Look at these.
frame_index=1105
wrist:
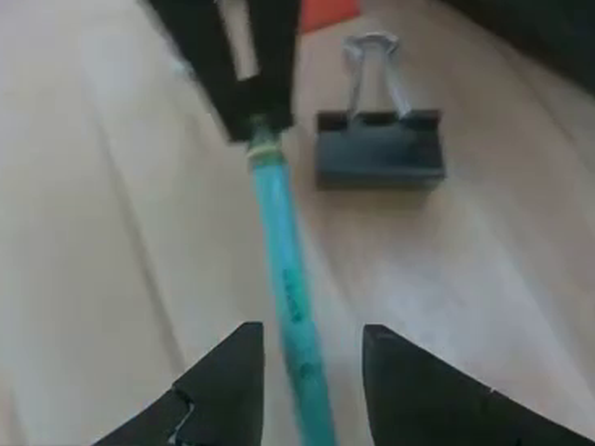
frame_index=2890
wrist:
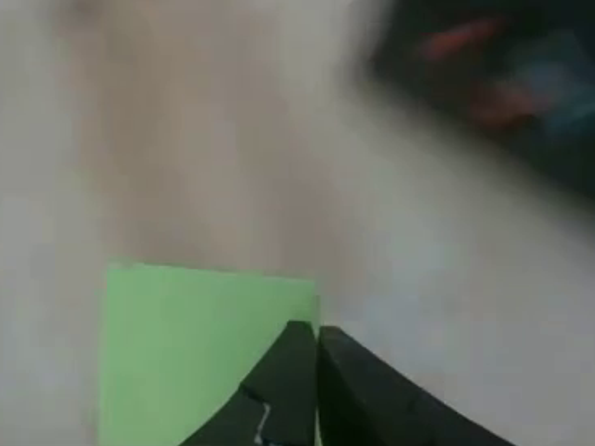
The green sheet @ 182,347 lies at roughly 0.119 m from the camera.
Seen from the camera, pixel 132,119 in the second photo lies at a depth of 0.196 m.
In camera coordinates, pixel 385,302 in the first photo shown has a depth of 0.135 m.
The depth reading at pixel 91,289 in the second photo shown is 0.171 m.
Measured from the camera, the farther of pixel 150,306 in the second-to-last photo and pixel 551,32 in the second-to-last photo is pixel 551,32 in the second-to-last photo.
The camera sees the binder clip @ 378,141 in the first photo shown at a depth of 0.138 m.
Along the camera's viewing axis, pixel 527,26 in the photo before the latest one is 0.158 m out.
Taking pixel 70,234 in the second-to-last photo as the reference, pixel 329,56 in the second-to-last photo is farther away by 0.022 m.
